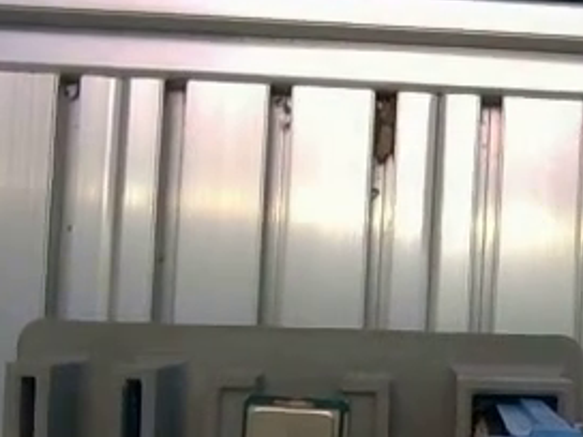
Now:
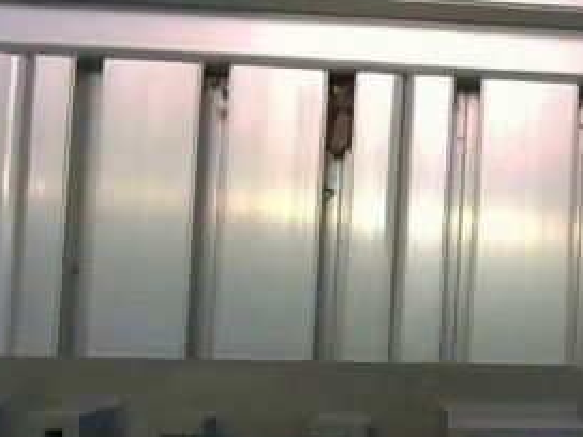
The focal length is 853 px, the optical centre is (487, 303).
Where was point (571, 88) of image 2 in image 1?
[578, 104]
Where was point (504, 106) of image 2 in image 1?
[522, 119]
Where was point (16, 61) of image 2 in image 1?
[113, 83]
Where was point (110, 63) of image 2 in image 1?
[193, 84]
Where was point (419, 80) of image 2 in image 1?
[450, 97]
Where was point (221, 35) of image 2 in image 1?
[286, 60]
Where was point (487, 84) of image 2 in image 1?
[507, 101]
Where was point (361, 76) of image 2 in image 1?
[402, 94]
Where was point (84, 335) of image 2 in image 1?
[171, 311]
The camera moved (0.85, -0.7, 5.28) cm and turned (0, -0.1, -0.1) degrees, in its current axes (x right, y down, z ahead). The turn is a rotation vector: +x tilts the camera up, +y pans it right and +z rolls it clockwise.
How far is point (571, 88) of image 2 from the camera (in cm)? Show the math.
Match in image 1: (578, 104)
Lens distortion: small
Without the rotation = (578, 104) rotated by (0, 0.1, 0.1) degrees = (580, 104)
Disparity in y = 104 − 88 = 16 px
Pixels from centre = 104 − 303 = -199 px
Depth = (focal length × move down − pixels from centre × move ahead) ÷ disparity = (853 × (-0.7) − (-199) × 5.28) ÷ 16 = (-597.1 − (-1050.72)) ÷ 16 = 453.62 ÷ 16 = 28.4 cm
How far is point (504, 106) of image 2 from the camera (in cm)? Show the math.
Match in image 1: (522, 119)
Lens distortion: small
Without the rotation = (522, 119) rotated by (0, 0.1, 0.1) degrees = (524, 119)
Disparity in x = 524 − 504 = 20 px
Pixels from centre = 524 − 487 = 37 px
Depth = (focal length × move right − pixels from centre × move ahead) ÷ disparity = (853 × 0.85 − 37 × 5.28) ÷ 20 = (725.05 − 195.36) ÷ 20 = 529.69 ÷ 20 = 26.5 cm
